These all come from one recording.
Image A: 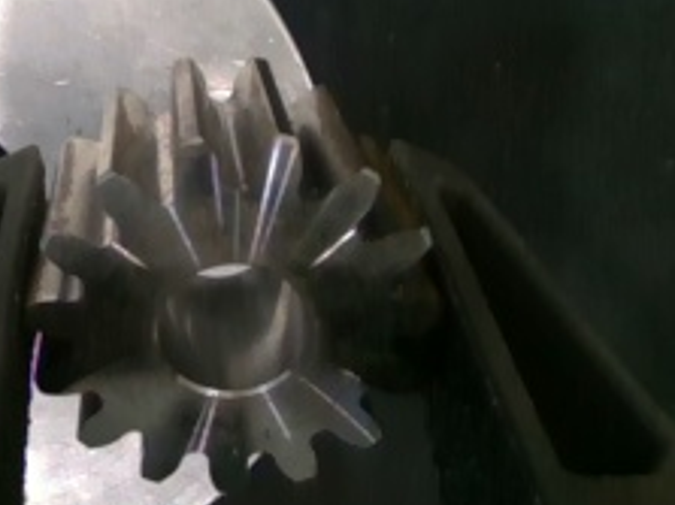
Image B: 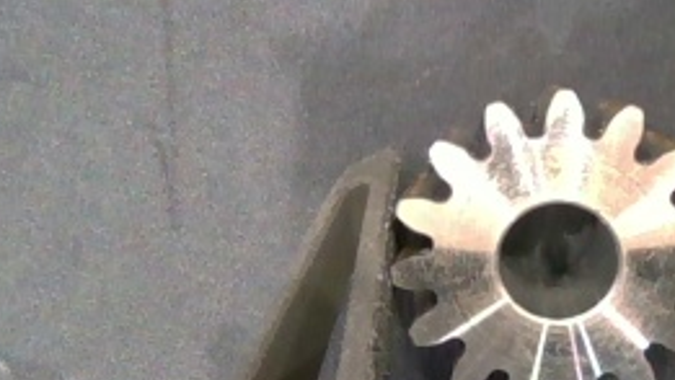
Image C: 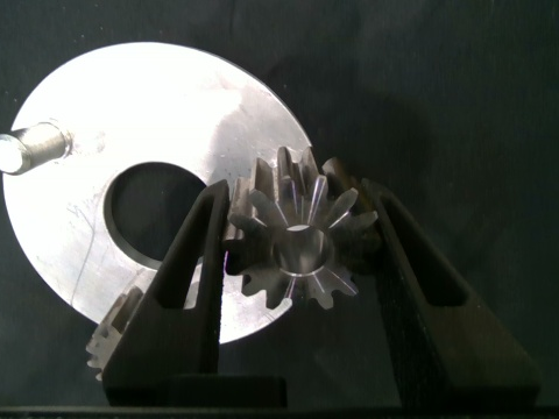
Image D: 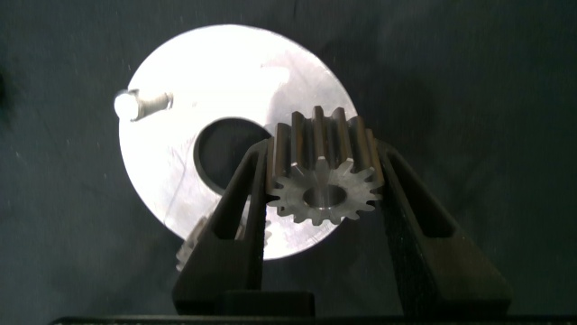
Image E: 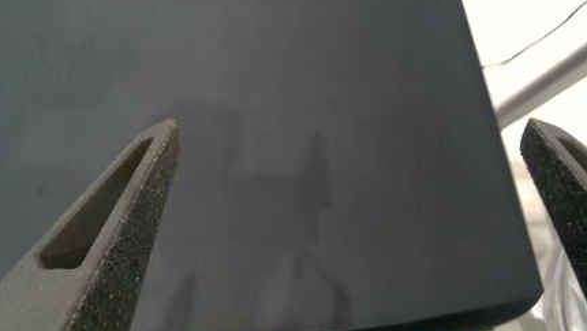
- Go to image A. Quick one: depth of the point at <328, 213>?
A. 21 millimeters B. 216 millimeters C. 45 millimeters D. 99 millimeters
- D.
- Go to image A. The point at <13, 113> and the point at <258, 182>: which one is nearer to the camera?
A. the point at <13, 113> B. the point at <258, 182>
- B.
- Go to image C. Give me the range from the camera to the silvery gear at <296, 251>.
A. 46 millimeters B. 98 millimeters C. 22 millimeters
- B.
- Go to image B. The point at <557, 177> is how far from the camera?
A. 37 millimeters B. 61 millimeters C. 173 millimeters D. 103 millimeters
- D.
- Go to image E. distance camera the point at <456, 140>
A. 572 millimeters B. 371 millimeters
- B.
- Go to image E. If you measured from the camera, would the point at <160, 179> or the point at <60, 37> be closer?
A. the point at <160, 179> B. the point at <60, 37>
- A.
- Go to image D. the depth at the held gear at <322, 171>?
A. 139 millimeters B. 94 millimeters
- B.
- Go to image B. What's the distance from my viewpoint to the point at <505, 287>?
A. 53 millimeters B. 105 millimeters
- B.
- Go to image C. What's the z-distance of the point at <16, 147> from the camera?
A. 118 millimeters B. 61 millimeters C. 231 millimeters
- A.
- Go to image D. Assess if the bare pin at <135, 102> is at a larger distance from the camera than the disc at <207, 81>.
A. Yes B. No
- B.
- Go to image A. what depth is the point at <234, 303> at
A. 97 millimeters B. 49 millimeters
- A.
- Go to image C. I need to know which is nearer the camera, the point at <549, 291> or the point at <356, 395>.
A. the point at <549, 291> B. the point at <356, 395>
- A.
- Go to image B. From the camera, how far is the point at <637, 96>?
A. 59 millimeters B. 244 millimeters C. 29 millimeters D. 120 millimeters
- D.
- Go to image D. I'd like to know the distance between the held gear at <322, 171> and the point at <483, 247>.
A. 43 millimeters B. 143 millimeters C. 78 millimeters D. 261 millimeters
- B.
